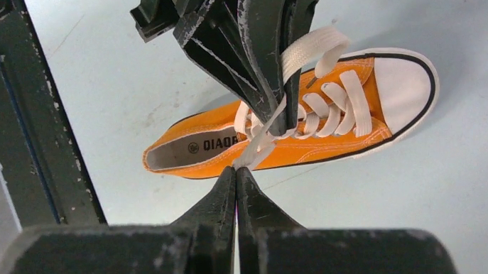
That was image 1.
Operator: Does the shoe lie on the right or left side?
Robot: right
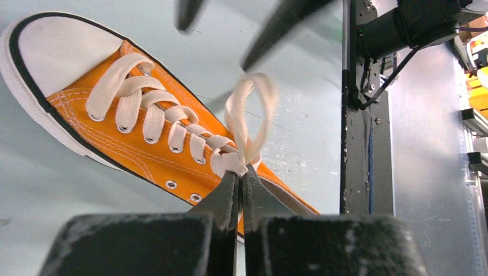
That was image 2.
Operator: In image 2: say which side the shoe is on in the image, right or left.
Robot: left
